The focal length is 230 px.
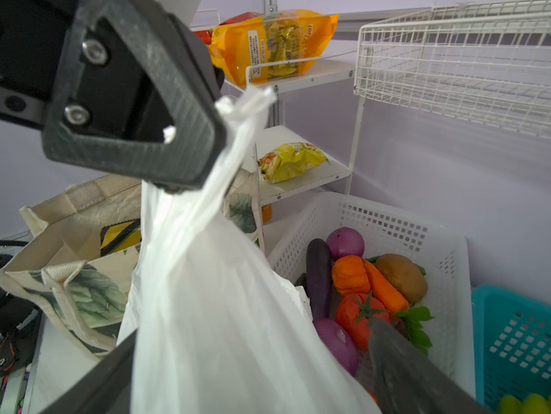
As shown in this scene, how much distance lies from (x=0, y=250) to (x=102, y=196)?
7.60 inches

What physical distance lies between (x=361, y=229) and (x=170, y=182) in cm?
49.9

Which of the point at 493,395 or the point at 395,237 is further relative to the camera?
the point at 395,237

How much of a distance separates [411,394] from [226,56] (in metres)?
0.34

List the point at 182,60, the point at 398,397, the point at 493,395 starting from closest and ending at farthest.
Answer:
1. the point at 182,60
2. the point at 398,397
3. the point at 493,395

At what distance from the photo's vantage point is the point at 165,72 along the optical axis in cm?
5.9

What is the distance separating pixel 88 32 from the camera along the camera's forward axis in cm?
7.0

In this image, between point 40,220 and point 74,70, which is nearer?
point 74,70

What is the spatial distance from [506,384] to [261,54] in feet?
1.75

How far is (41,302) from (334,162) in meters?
0.49

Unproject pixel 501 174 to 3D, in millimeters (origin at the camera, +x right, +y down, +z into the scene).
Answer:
(352, -48, 390)

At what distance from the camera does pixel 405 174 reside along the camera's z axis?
51.8 centimetres

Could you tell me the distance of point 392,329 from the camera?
8.6 cm

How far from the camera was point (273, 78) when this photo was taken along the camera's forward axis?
0.33m

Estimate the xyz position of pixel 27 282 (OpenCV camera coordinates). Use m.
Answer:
(-0.239, 0.069, 0.209)

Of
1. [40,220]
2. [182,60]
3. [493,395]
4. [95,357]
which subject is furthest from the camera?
[493,395]

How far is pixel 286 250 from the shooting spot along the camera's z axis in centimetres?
41.5

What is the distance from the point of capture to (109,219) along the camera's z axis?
343 mm

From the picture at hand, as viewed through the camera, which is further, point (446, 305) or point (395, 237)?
point (395, 237)

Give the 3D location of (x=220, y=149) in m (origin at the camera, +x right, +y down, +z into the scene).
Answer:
(-0.013, -0.013, 0.054)

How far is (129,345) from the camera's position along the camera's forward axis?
7.8 cm

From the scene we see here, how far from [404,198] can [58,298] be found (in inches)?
23.62

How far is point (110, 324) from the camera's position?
0.27 metres
